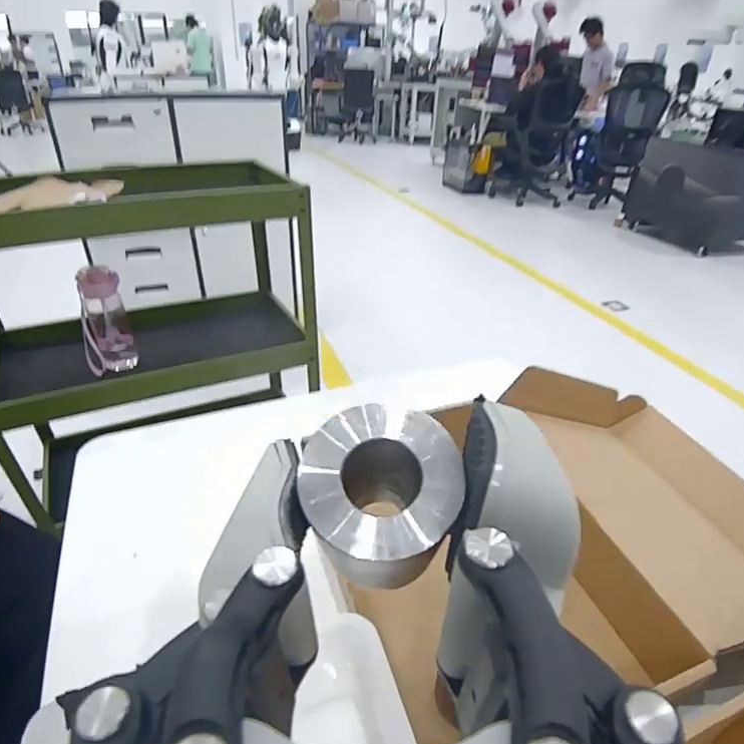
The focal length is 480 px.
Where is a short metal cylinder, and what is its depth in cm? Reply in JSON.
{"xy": [389, 533], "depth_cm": 10.6}
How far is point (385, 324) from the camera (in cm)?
206.2
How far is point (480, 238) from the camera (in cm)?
303.2
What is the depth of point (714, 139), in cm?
286.2
